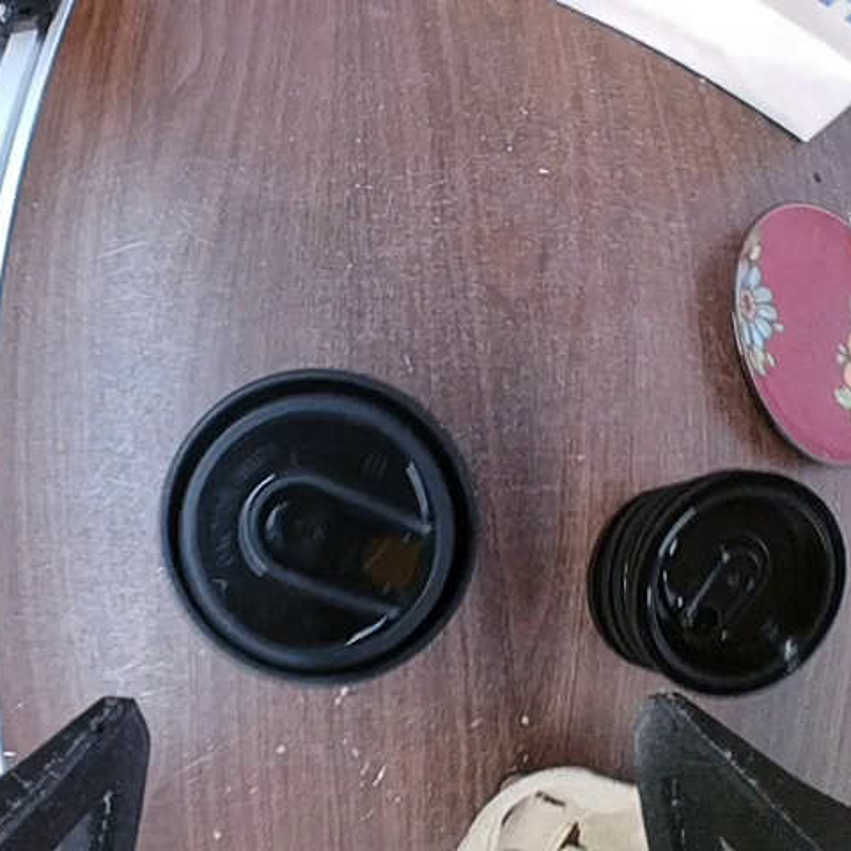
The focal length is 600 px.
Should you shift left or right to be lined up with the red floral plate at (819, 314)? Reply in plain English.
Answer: Right, I think.
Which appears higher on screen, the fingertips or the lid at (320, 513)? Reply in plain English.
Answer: The lid at (320, 513) is higher in the photo.
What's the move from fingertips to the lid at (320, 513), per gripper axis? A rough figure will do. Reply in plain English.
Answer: Travel 2 centimetres to the left, 1 centimetre up and 7 centimetres forward.
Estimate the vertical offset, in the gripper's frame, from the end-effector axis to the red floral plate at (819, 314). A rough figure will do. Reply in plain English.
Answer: Go 3 centimetres up.
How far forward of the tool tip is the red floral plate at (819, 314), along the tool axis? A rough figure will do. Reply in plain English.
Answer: I'd say 23 centimetres.
